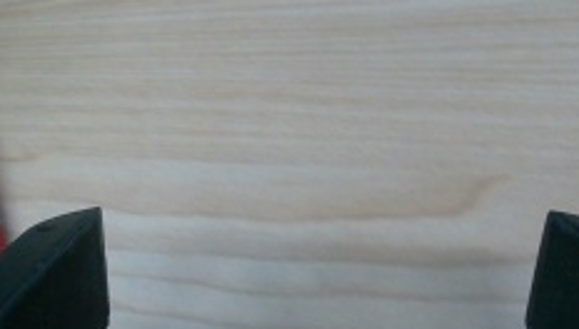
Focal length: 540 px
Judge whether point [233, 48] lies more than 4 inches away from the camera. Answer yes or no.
Yes.
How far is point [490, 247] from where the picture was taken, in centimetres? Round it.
13 centimetres.
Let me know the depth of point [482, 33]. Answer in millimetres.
181 millimetres.
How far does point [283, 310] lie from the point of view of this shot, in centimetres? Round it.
13 centimetres.
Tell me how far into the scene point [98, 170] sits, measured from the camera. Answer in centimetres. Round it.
16 centimetres.
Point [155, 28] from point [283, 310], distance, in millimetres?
122 millimetres.
